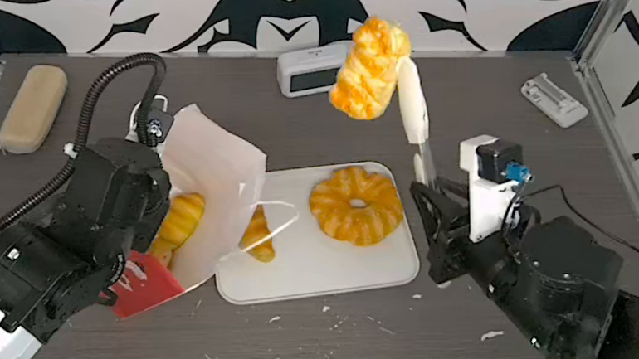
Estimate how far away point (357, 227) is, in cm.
95.6
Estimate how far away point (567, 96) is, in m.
1.152
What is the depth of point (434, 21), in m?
1.226
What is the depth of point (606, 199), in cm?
105.4
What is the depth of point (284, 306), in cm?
90.3
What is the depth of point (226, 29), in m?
1.231
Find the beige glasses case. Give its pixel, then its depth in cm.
(38, 95), 111.8 cm
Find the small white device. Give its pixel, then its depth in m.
(542, 91), 1.162 m
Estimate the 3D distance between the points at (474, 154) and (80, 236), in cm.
34.4
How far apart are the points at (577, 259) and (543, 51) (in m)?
0.903
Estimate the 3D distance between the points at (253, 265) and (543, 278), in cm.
53.6
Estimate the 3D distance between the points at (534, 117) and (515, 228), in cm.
60.7
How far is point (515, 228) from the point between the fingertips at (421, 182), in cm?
10.6
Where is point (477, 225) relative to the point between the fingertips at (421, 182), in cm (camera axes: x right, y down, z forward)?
2.4, 2.8, -10.4
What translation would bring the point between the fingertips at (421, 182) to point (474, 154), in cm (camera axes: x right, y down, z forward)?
1.8, -3.6, -11.4
